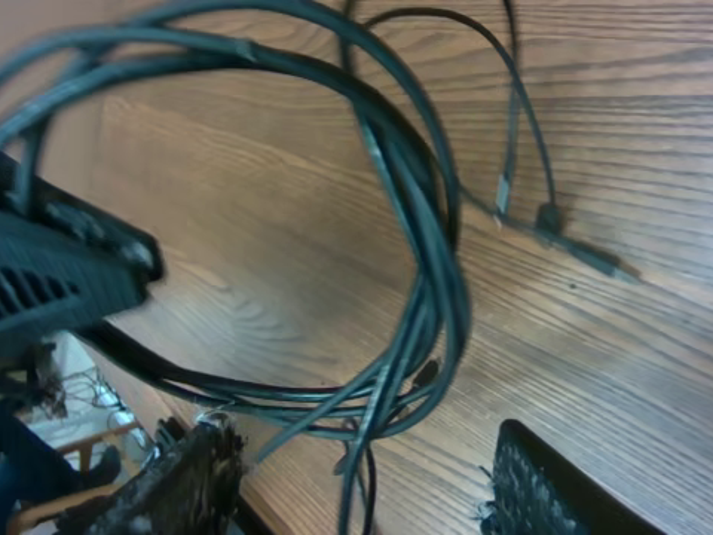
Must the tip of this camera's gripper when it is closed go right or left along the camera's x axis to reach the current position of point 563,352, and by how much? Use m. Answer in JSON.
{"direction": "right", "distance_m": 0.127}

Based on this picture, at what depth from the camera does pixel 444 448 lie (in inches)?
13.97

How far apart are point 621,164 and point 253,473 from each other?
17.64 inches

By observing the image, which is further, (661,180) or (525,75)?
(525,75)

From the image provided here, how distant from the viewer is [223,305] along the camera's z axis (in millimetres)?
555

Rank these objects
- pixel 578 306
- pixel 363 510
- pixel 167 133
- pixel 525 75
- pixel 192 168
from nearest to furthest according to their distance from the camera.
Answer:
pixel 578 306
pixel 525 75
pixel 363 510
pixel 192 168
pixel 167 133

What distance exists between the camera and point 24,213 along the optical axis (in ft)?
0.402

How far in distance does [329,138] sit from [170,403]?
409 millimetres

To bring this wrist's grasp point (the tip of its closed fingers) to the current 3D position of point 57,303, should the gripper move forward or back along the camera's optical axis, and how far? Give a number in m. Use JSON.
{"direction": "forward", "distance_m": 0.031}

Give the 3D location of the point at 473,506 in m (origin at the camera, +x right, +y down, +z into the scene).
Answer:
(0.083, 0.169, 0.338)

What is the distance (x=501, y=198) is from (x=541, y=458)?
0.275m

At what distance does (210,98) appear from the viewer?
586 mm

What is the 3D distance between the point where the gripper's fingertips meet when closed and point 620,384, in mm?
238

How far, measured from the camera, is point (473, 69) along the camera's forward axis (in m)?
0.346

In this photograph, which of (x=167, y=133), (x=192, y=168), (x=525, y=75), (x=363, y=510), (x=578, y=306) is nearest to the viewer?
(x=578, y=306)

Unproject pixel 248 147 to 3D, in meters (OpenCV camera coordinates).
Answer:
(-0.118, -0.131, 0.531)

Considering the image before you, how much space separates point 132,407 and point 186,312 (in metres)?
0.207

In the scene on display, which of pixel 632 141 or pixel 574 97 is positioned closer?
pixel 632 141

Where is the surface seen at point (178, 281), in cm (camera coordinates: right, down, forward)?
(-22.7, 1.8, 62.5)

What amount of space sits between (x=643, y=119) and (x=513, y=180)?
0.084 meters

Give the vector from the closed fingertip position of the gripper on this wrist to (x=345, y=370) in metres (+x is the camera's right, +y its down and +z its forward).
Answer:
(-0.013, 0.056, 0.329)

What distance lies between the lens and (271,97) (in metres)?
0.507

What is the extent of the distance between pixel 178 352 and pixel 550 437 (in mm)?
472

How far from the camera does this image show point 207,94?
1.942 ft

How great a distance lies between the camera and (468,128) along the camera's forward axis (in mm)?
348

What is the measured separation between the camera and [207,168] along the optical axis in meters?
0.587

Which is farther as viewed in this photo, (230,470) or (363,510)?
(363,510)
